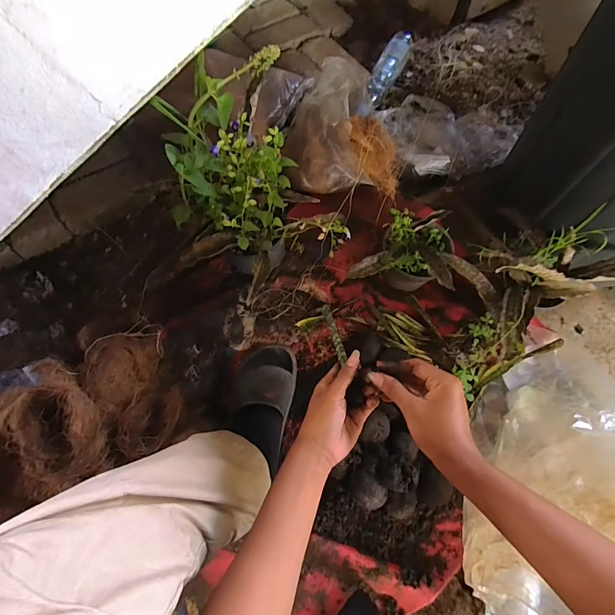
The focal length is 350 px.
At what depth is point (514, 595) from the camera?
48.0 centimetres

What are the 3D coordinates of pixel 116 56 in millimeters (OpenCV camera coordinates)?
(-232, -305, 426)

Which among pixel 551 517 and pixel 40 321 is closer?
pixel 551 517

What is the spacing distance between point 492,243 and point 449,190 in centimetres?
17.0

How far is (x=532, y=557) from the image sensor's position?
10.82 inches

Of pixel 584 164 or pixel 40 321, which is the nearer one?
pixel 584 164

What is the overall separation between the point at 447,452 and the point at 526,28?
1.44 meters

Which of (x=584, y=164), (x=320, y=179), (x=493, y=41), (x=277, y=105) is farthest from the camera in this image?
(x=493, y=41)

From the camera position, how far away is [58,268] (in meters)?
0.76

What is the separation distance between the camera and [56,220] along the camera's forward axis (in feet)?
2.48

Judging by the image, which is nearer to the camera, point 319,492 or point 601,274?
point 319,492

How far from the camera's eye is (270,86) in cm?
82.4

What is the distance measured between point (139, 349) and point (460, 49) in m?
1.20

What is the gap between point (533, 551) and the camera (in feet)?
0.90

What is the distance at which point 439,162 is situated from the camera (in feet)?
2.68

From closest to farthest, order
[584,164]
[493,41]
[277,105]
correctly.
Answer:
[584,164] < [277,105] < [493,41]

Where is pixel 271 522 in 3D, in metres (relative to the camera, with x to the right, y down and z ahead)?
(-0.035, 0.211, 0.344)

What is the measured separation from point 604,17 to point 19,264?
1.11 meters

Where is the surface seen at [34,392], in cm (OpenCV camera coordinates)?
(-36.7, 11.4, 47.3)

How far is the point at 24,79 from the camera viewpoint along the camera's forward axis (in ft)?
1.31

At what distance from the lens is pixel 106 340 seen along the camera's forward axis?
579 millimetres

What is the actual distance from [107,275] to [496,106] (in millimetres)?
1100

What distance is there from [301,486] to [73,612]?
7.89 inches
